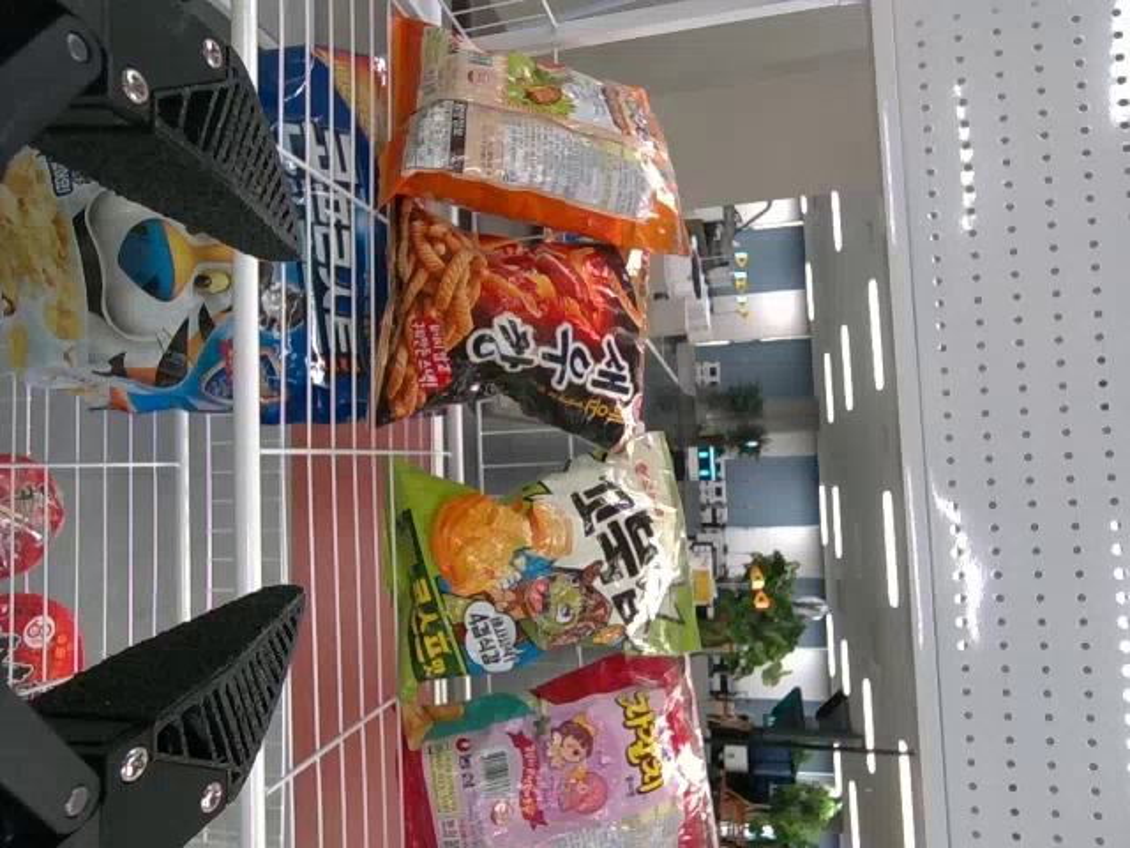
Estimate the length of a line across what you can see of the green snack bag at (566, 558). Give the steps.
Actual size ≈ 21.1 cm
Opposite edges: (398, 580), (686, 544)
Apparent size = √((686 − 398)² + (580 − 544)²) = 290 px
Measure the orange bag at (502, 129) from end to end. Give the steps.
Actual size ≈ 20.6 cm
Opposite edges: (392, 109), (668, 159)
Apparent size = √((668 − 392)² + (159 − 109)²) = 280 px
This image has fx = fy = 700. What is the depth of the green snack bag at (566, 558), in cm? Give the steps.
Distance from the camera = focal length × actual size ÷ apparent size = 700 × 21.1 ÷ 290 = 50.9 cm
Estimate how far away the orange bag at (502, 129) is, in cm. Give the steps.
Distance from the camera = focal length × actual size ÷ apparent size = 700 × 20.6 ÷ 280 = 51.5 cm
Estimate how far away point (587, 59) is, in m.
1.672
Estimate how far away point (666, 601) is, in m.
0.517
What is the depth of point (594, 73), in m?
1.694
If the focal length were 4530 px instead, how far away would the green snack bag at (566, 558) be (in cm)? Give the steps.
Distance from the camera = focal length × actual size ÷ apparent size = 4530 × 21.1 ÷ 290 = 329.6 cm
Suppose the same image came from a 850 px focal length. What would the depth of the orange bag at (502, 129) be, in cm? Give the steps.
Distance from the camera = focal length × actual size ÷ apparent size = 850 × 20.6 ÷ 280 = 62.5 cm
